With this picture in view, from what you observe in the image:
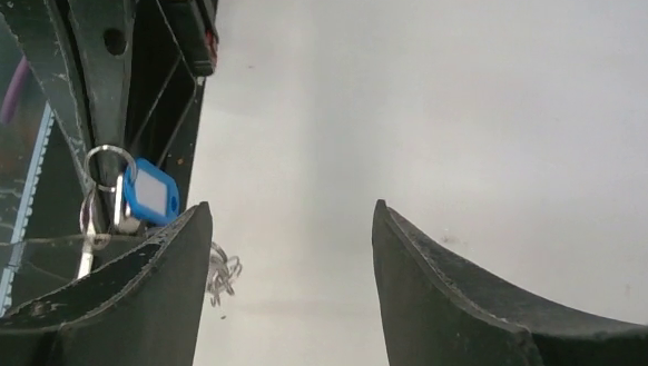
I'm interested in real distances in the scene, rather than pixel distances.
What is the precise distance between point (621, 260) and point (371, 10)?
17.25 inches

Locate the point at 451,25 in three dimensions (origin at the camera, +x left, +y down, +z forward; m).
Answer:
(-0.170, -0.212, 0.643)

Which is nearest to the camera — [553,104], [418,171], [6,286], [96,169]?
[96,169]

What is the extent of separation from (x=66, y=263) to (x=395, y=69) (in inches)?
17.18

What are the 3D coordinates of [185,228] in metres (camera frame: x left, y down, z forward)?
(0.034, 0.011, 0.117)

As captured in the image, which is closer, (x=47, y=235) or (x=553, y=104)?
(x=47, y=235)

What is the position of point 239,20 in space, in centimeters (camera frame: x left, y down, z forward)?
(10.4, -20.1, 58.0)

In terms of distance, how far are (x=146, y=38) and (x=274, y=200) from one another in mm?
358

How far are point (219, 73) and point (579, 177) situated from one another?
465mm

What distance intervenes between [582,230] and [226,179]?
43.4cm

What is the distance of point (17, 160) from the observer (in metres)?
0.48

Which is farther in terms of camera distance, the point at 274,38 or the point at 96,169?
the point at 274,38

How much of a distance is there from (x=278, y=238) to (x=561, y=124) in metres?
0.40

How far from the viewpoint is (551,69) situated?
0.66 metres

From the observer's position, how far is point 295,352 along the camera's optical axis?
49.6 centimetres

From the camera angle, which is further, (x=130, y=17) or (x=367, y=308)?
(x=367, y=308)

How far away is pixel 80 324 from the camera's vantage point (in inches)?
2.44

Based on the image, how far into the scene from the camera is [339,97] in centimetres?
58.1

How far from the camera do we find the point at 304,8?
0.60m

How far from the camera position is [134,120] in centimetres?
18.3

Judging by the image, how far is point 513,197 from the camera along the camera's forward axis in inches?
23.43

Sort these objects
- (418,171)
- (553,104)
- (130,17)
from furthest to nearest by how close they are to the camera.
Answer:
(553,104)
(418,171)
(130,17)

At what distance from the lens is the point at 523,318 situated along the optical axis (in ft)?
0.23
